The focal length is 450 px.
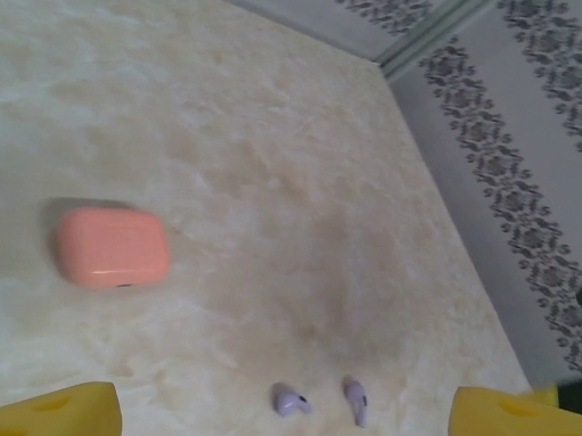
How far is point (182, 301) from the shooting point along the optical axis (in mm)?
273

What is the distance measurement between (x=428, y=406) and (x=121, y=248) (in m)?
0.318

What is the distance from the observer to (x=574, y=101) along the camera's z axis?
0.615 metres

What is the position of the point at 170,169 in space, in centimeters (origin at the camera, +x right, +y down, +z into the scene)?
(-8.5, -3.4, 31.6)

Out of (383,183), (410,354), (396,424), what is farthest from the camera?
(383,183)

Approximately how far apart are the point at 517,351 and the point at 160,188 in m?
0.601

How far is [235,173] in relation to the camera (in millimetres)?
362

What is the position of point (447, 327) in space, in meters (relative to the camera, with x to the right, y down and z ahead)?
(0.175, 0.123, 0.499)

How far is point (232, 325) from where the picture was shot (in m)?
0.292

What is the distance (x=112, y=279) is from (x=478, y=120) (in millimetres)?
626

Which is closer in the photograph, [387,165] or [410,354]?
[410,354]

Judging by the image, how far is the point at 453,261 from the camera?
593 millimetres

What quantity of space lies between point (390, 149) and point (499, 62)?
0.767 feet

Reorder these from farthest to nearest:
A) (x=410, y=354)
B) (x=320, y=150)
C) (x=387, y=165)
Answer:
(x=387, y=165) → (x=320, y=150) → (x=410, y=354)

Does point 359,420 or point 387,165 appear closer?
point 359,420

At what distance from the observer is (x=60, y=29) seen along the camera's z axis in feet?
0.992

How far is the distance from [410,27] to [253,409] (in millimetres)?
645

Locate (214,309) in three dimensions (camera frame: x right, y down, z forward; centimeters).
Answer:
(-5.0, 5.9, 28.8)

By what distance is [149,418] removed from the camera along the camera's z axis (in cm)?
22.6

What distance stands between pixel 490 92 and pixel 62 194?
0.633 metres

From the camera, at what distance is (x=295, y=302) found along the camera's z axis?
0.344 meters

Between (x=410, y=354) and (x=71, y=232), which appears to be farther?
(x=410, y=354)

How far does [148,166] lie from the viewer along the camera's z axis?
0.302 metres
